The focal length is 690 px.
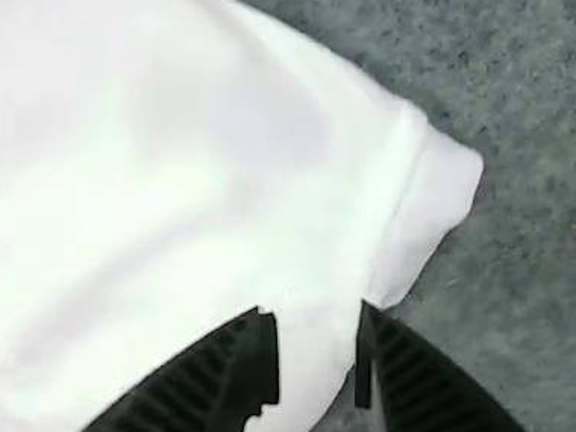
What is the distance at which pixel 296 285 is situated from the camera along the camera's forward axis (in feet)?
0.63

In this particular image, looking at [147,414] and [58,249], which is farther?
[58,249]

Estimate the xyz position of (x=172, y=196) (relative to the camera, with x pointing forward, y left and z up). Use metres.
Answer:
(0.184, 0.031, 0.005)

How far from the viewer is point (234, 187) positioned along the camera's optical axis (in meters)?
0.18

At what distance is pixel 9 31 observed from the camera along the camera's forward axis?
0.17 metres

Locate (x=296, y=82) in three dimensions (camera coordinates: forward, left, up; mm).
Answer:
(175, -2, 34)

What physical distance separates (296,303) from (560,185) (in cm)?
7.9

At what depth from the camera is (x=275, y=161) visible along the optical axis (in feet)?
0.60

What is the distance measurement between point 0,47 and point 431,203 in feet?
0.38

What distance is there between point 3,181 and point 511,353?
0.15 meters

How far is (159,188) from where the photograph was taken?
184 millimetres

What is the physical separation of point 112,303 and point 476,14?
0.12 metres

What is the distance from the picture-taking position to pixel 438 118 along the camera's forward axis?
178mm

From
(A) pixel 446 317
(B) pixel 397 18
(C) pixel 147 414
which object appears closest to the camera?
(C) pixel 147 414

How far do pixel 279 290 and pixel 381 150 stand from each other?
1.90 inches

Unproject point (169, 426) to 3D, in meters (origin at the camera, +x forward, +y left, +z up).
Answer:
(0.099, 0.017, -0.030)

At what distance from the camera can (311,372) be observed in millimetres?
203

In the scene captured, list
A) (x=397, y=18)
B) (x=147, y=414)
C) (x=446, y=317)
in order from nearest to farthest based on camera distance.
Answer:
(x=147, y=414) → (x=397, y=18) → (x=446, y=317)

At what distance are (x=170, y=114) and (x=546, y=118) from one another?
3.83 inches

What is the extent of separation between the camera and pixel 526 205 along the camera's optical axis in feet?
0.61

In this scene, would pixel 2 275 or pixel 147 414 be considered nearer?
pixel 147 414

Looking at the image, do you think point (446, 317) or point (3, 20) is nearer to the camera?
point (3, 20)

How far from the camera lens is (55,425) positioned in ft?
0.69
